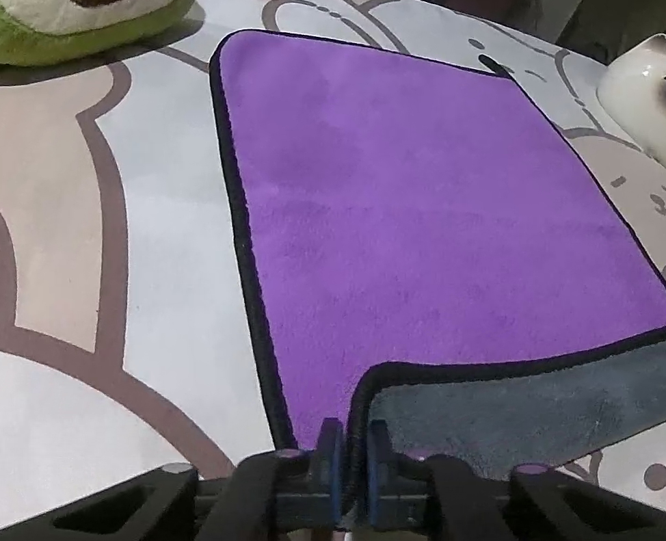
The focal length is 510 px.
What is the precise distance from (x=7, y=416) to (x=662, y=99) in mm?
608

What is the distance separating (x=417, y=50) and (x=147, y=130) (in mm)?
276

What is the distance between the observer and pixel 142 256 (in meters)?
0.204

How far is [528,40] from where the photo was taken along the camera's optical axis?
1.921ft

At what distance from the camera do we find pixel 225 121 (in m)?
0.270

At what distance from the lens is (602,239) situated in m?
0.319

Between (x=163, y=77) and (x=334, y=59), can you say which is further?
(x=334, y=59)

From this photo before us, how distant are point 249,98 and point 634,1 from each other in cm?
315.9

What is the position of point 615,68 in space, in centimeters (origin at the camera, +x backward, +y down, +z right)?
(-50.0, -24.4, 32.5)

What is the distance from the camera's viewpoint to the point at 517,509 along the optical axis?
0.082m

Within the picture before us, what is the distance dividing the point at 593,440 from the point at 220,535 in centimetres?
19.3

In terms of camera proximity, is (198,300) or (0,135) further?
(0,135)

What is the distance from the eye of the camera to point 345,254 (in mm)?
230

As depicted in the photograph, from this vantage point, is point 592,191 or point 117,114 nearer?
point 117,114

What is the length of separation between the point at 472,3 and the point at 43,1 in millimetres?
1933

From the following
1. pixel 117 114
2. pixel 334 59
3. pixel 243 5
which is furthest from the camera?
pixel 243 5

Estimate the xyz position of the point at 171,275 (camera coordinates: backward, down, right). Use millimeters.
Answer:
(-203, 1, -66)

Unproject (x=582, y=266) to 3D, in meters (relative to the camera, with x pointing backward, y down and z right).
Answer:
(-0.290, -0.005, 0.154)

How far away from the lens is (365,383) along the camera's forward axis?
165 mm

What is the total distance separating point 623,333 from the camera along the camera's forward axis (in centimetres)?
26.4

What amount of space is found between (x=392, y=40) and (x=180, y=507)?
17.11 inches

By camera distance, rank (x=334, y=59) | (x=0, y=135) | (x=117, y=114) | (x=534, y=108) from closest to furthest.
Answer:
(x=0, y=135) < (x=117, y=114) < (x=334, y=59) < (x=534, y=108)

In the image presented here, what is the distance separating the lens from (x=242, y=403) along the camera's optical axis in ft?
0.580
